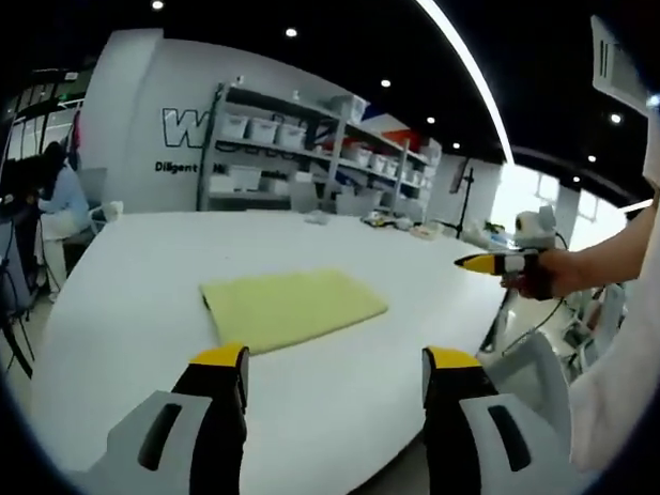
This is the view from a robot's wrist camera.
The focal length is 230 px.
### What's the depth to the folded garment at (291, 306)? I need it in cm.
43 centimetres

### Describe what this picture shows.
A folded yellow-green cloth lies on a white table in front of two gripper fingers with yellow tips, with storage shelves, a seated person and another person's arm holding a yellow-tipped device around it.

### Is the gap between the camera and the surface at (198, 164) smaller than 370 centimetres? (Y/N)
Y

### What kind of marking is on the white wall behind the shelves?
The wall has large dark lettering with smaller dark text beneath it.

